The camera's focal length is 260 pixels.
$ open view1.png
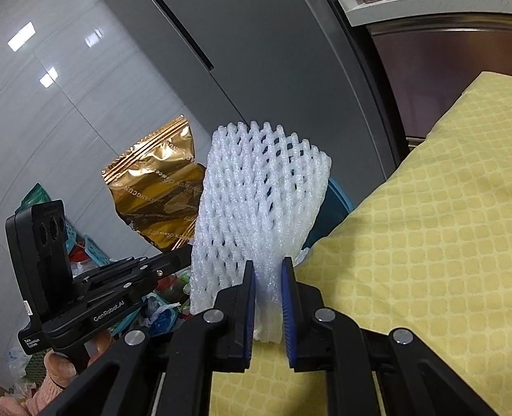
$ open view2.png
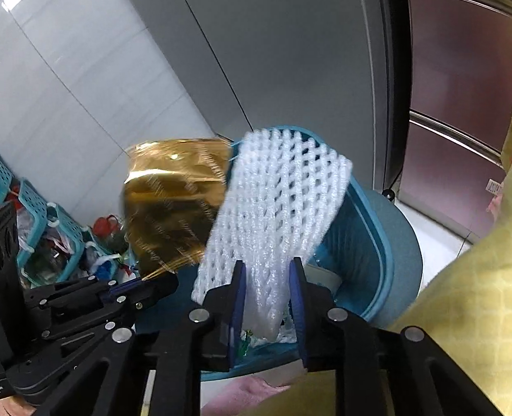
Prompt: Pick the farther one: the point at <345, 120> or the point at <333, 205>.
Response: point at <345, 120>

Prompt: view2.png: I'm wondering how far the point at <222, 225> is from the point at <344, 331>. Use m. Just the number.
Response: 0.092

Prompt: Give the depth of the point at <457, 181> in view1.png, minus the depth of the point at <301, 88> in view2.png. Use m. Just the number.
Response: -0.402

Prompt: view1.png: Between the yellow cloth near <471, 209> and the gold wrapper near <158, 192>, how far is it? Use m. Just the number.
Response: 0.213

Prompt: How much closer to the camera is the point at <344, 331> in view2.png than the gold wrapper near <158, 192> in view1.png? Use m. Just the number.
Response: 0.095

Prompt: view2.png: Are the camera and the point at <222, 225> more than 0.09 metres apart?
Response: Yes.

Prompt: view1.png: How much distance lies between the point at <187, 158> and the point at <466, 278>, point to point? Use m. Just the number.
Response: 0.186

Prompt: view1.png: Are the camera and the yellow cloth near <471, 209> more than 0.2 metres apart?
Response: No.

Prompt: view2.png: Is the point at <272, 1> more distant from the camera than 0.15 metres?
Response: Yes.

